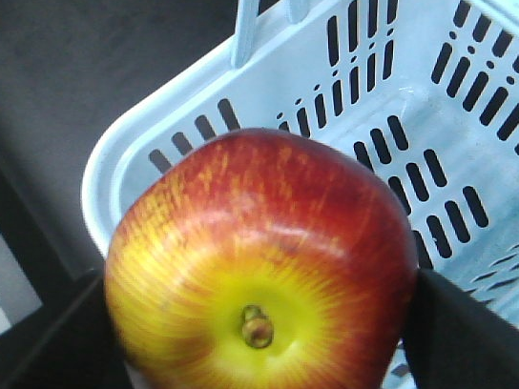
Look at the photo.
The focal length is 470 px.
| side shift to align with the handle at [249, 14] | Left 4 millimeters. |
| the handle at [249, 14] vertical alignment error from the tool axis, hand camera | Up 66 millimeters. |
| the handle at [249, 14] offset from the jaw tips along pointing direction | 128 millimeters. |
